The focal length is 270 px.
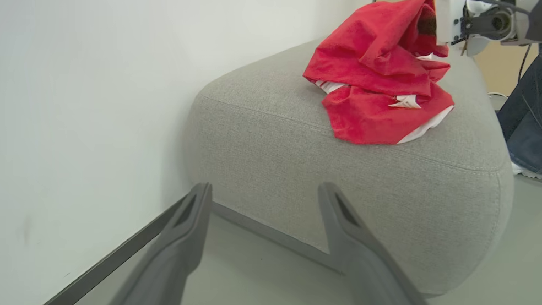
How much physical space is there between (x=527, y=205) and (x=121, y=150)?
108.7 centimetres

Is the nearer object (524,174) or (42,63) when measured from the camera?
(42,63)

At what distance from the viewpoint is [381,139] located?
349 millimetres

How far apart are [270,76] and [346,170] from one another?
0.761 ft

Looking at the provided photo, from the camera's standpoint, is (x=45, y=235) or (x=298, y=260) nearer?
(x=45, y=235)

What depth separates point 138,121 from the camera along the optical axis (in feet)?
1.575

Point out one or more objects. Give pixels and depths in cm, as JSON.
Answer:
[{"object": "clothing", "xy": [375, 82], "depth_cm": 35.3}, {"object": "seat", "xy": [275, 128], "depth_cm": 42.0}]

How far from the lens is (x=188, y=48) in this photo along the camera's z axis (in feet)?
1.710

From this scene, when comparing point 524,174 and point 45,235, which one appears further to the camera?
point 524,174

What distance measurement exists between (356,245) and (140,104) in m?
0.487

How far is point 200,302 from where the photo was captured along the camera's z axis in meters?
0.484

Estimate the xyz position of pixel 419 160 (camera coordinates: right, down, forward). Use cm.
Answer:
(18.9, 1.0, 33.8)

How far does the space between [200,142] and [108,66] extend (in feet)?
0.629

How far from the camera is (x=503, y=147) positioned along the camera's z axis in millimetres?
358

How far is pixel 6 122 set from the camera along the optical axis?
0.313 metres

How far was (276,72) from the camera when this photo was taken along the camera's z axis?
1.697 ft

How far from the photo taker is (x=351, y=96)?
1.174 feet

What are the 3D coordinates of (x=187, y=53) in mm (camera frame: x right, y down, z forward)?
(-163, -194, 522)
